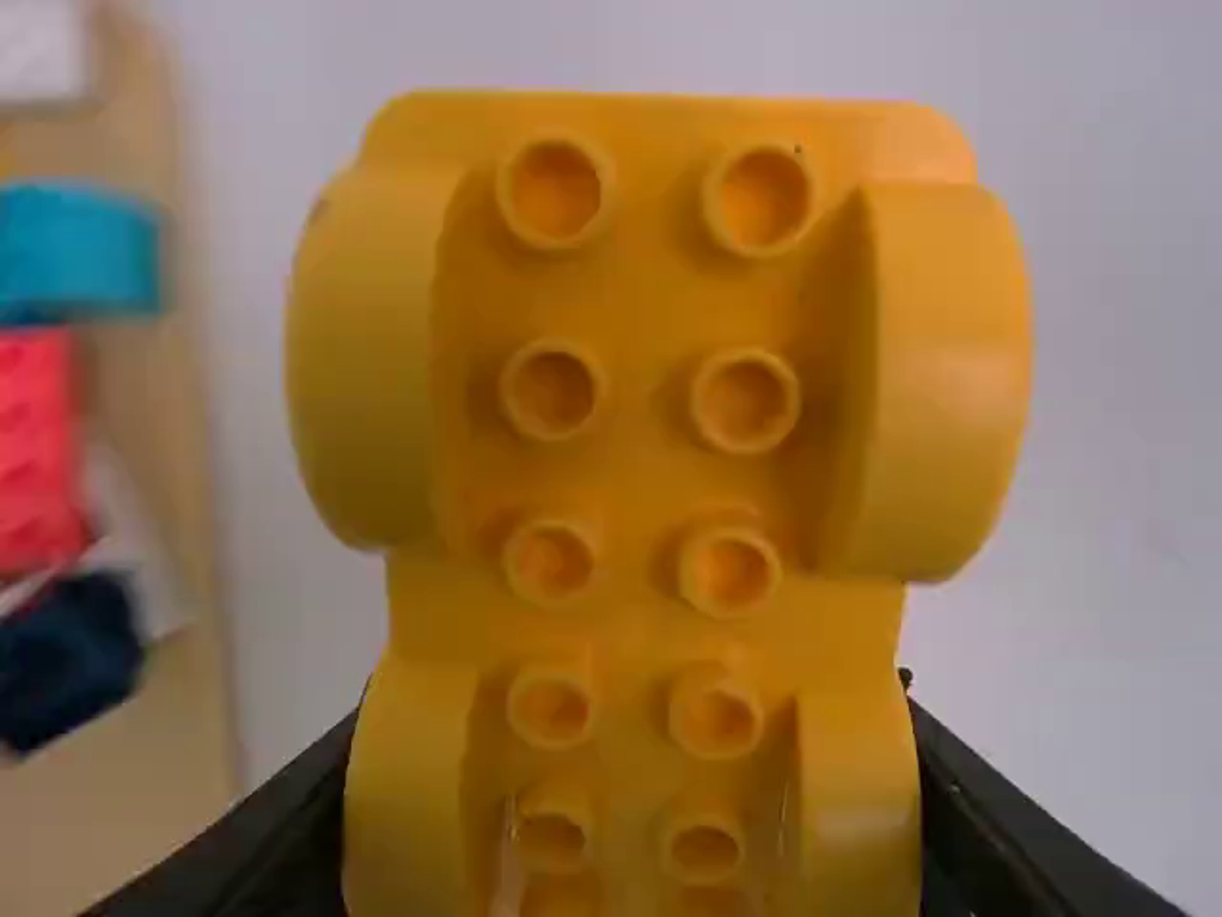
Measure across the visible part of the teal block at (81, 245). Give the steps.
Real span ≈ 3.8 cm
Endpoints: (81, 184), (81, 319)
Span in the image = 319 - 184 = 135 px
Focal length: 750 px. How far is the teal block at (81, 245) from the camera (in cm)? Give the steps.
Distance = focal length * real span / span in the image = 750 * 3.8 / 135 = 21.1 cm
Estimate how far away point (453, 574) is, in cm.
7.4
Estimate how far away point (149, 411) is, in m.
0.23
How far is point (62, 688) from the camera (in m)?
0.18
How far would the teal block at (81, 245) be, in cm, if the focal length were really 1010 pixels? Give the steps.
Distance = focal length * real span / span in the image = 1010 * 3.8 / 135 = 28.4 cm
